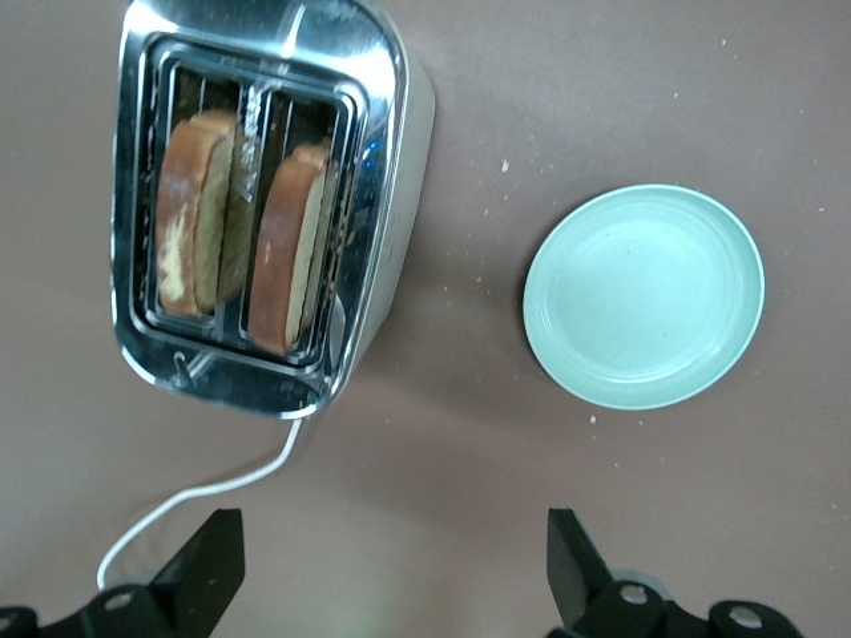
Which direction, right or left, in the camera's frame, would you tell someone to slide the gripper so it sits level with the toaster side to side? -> left
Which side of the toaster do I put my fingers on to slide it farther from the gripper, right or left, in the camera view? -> right
